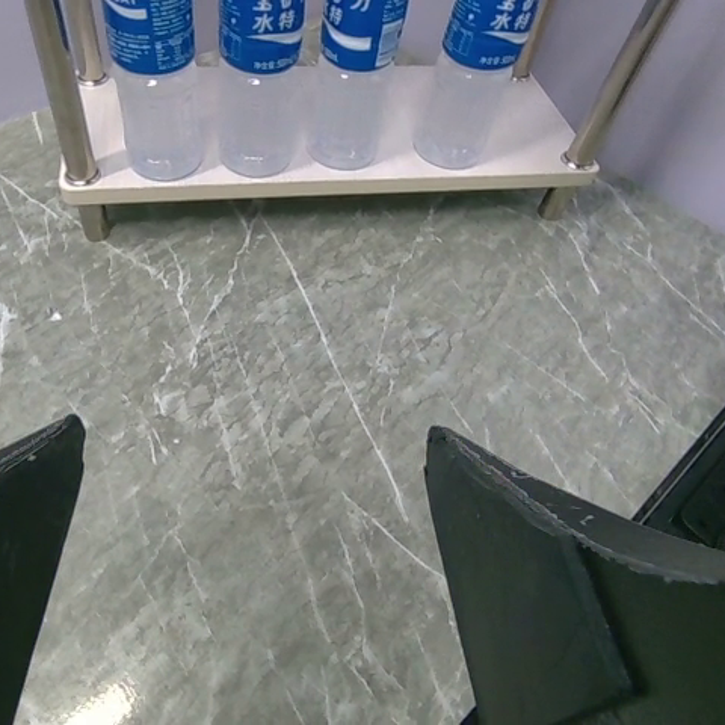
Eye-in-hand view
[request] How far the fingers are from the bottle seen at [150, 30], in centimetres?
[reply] 36.8 centimetres from the fingertips.
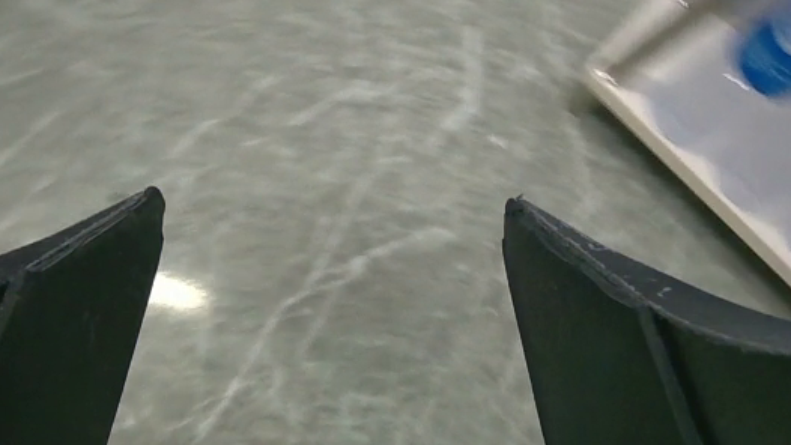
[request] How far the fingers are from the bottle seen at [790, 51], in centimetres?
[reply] 42.6 centimetres from the fingertips.
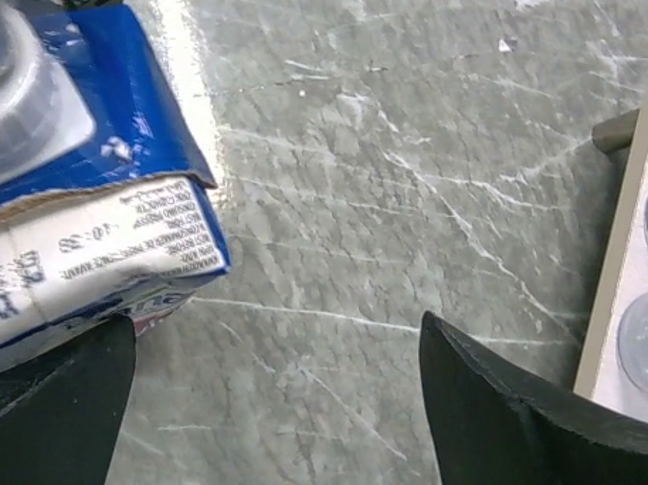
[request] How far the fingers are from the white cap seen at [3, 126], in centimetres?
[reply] 8.3 centimetres from the fingertips.
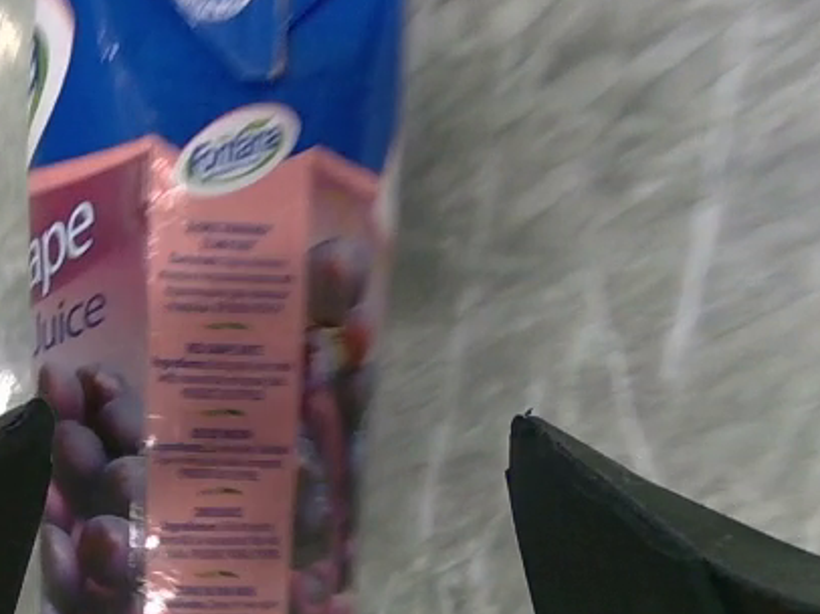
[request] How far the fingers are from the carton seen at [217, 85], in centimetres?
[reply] 6.4 centimetres from the fingertips.
